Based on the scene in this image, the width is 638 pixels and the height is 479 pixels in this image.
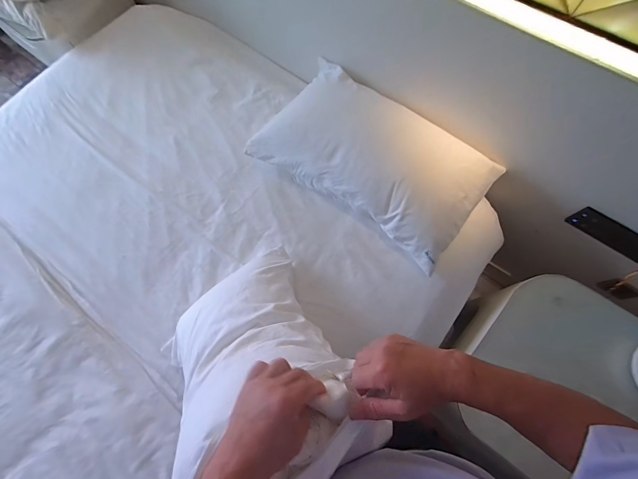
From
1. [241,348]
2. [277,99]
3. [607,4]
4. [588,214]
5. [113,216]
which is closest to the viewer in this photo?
[241,348]

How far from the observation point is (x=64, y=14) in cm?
128.3

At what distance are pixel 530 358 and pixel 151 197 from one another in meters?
1.581

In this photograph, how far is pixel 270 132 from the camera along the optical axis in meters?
1.002

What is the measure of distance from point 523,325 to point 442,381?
40.97 inches

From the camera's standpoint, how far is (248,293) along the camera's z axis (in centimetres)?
71.5

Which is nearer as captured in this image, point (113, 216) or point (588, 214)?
point (588, 214)

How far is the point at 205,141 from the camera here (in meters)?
1.121

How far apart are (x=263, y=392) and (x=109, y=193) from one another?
3.423 ft

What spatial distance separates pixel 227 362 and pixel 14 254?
3.086 ft

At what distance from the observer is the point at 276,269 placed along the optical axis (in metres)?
0.853

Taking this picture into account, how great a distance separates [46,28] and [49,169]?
2.151ft

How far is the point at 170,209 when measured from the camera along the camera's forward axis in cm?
102.4

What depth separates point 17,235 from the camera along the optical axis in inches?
39.16

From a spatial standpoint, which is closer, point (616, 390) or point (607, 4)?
point (607, 4)

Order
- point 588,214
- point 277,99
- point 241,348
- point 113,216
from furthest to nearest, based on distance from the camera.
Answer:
point 277,99 → point 113,216 → point 588,214 → point 241,348

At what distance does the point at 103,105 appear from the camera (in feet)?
3.895

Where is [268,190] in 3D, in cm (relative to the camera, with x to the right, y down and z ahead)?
(-17.9, -17.4, 104.1)

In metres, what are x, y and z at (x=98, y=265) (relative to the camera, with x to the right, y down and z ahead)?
(-0.715, 0.085, 0.960)

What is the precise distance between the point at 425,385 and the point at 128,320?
35.49 inches

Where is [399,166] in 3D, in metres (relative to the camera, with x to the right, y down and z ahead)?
(0.230, -0.208, 0.847)

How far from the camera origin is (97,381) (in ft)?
2.719

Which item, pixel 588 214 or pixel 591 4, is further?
pixel 588 214
